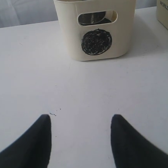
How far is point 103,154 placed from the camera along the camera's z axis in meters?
0.256

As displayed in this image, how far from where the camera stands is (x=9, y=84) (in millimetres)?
400

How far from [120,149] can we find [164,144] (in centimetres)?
17.1

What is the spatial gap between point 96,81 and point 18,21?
455 millimetres

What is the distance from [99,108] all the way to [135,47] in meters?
0.223

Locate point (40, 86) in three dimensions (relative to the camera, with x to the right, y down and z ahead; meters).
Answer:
(-0.089, 0.004, 0.385)

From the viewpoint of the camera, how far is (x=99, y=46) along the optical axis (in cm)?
39.6

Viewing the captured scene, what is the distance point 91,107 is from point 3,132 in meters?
0.145

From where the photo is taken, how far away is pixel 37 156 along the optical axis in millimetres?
102

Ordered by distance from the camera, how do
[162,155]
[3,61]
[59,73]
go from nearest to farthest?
[162,155] < [59,73] < [3,61]

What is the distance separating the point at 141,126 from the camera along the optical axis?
28.5cm

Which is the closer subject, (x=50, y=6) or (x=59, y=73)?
(x=59, y=73)

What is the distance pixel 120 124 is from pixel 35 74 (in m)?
0.335

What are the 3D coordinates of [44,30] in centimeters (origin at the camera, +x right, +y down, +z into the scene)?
(-13.0, -17.6, 62.0)

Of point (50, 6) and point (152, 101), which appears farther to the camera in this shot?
point (50, 6)

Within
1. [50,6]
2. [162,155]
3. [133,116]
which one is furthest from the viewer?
[50,6]

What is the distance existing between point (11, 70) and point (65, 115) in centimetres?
20.4

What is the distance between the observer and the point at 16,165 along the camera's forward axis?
7.2cm

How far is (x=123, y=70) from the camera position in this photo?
0.401m

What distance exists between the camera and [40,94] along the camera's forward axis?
0.364 metres

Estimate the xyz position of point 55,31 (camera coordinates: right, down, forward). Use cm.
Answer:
(-9.3, -16.8, 60.6)

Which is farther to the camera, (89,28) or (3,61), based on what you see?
(3,61)

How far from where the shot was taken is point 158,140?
265 mm
